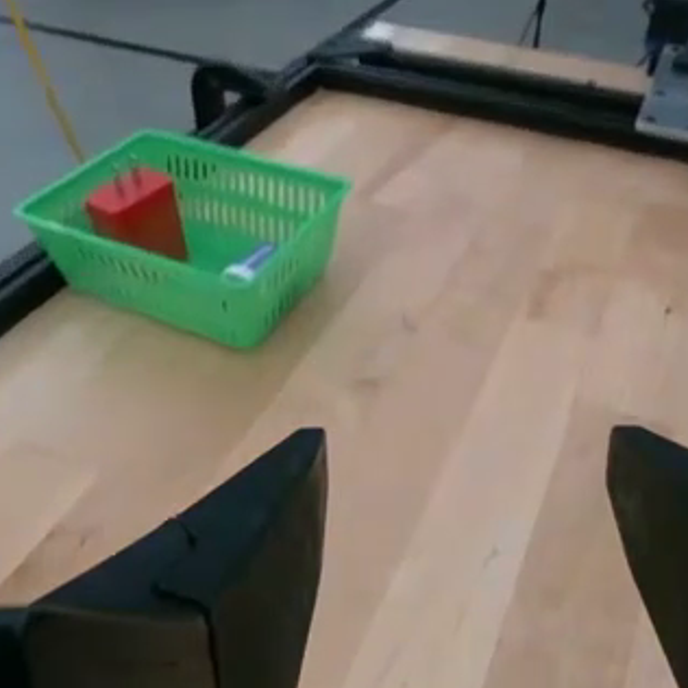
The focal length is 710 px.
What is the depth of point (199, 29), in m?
3.088
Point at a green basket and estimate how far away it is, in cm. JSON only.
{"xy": [255, 201], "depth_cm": 43.8}
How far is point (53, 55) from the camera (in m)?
2.855
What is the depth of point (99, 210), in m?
0.383
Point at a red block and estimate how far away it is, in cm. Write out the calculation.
Location: (136, 214)
Edge pixels: (92, 191), (179, 219)
Span in the image = sqrt((179 - 92)^2 + (219 - 191)^2) = 91 px
Physical span ≈ 4.9 cm
Distance from the camera = focal length * physical span / span in the image = 710 * 4.9 / 91 = 38.2 cm
